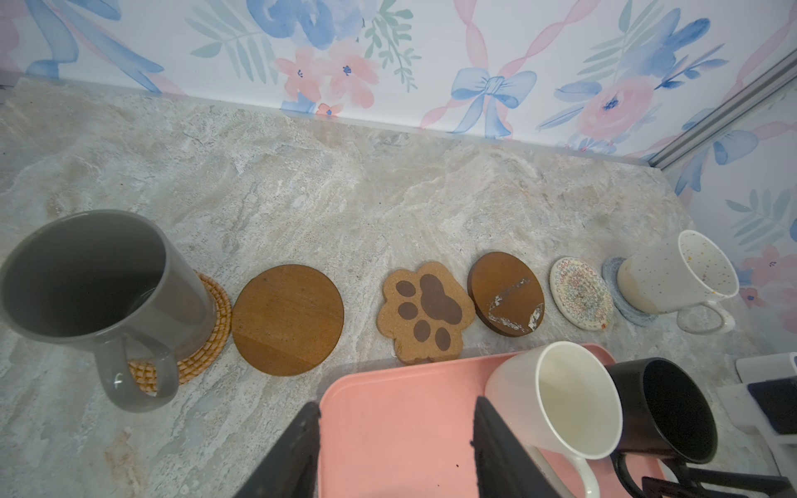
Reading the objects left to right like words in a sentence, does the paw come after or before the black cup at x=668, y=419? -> before
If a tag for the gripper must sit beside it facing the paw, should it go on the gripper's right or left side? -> right
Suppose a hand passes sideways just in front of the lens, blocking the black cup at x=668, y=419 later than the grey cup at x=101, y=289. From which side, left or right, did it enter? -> left
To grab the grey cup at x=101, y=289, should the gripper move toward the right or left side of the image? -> left
